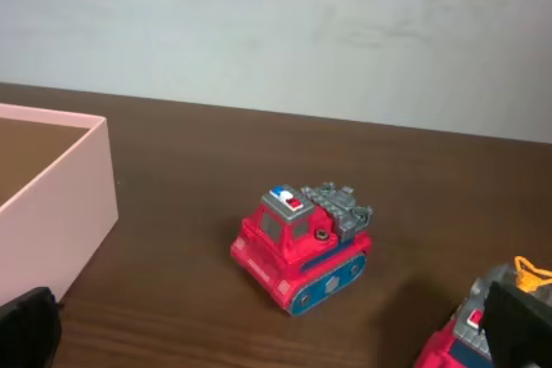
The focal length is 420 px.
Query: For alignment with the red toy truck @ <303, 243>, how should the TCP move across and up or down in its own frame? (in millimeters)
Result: Go 29mm right and 104mm down.
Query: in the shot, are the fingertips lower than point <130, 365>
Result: No.
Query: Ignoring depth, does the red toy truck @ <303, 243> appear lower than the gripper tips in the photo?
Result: No.
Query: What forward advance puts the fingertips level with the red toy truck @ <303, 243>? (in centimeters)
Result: 16.7cm forward.
